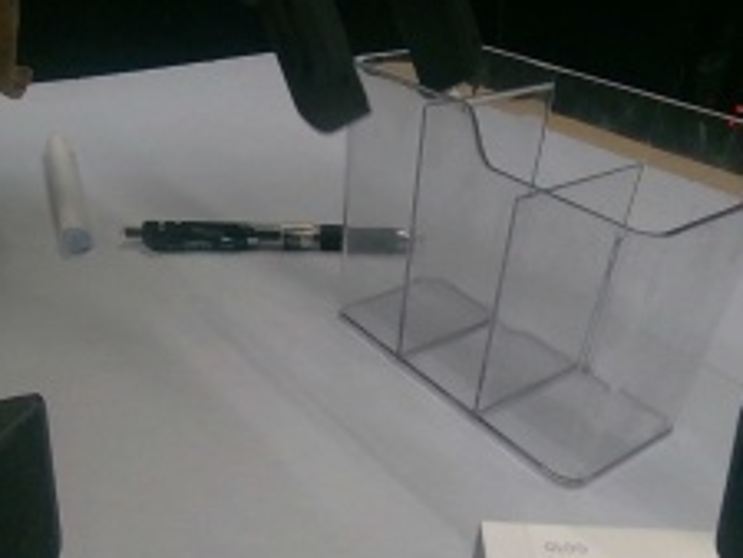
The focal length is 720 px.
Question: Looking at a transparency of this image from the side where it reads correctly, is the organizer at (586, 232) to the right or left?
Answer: right

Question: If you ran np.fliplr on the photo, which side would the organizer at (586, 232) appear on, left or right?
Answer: left

